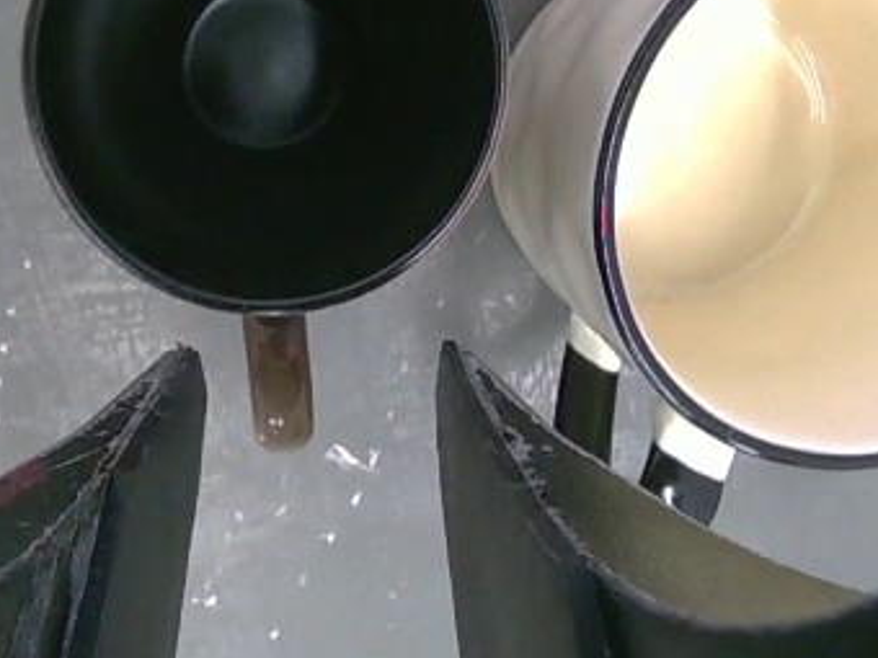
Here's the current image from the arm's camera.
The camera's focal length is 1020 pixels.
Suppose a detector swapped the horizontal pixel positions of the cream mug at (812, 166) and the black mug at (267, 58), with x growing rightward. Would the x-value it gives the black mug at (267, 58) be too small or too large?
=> too large
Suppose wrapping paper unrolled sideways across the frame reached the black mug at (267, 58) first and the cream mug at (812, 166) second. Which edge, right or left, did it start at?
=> left
